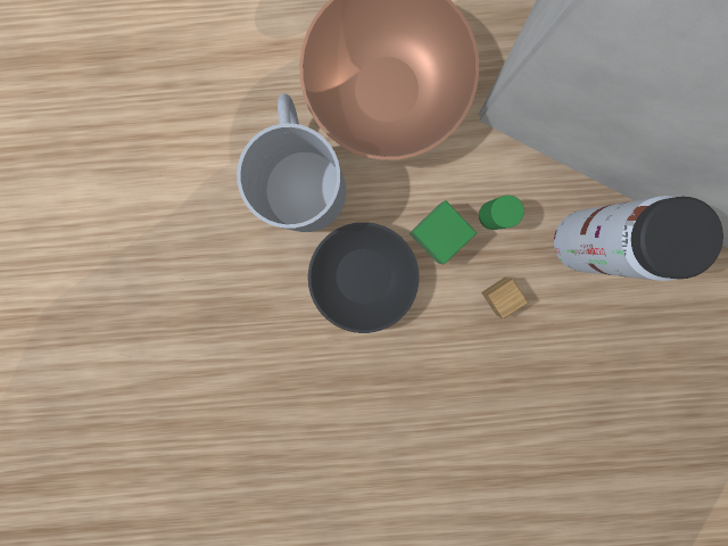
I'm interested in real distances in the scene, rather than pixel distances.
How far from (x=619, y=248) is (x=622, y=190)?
141 millimetres

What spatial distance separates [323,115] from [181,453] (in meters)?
0.380

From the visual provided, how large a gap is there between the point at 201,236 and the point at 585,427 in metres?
0.450

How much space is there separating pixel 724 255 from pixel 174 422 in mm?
600

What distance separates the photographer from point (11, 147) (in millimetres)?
453

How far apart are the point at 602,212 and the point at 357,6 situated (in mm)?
289

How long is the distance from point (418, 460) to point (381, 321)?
0.524 feet

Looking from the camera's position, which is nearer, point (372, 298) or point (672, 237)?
point (672, 237)

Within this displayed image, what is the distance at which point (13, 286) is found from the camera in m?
0.461

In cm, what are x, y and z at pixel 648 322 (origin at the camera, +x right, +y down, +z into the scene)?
(29.7, 5.2, 45.7)

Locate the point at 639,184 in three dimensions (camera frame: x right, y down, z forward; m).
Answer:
(0.256, -0.082, 0.408)

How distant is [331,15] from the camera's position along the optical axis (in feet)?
1.317

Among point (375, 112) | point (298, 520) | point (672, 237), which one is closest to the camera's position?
point (672, 237)

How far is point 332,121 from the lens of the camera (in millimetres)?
425

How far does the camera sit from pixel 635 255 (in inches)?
12.59

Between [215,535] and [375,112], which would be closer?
[375,112]

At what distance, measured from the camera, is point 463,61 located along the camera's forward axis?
0.409 metres

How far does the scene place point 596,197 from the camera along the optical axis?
45.0 cm

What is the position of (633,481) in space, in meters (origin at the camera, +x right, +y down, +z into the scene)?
(0.286, 0.222, 0.467)

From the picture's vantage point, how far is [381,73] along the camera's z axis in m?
0.441

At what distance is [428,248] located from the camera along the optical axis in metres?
0.415

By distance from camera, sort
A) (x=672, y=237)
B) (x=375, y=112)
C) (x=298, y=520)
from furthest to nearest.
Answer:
(x=298, y=520) > (x=375, y=112) > (x=672, y=237)
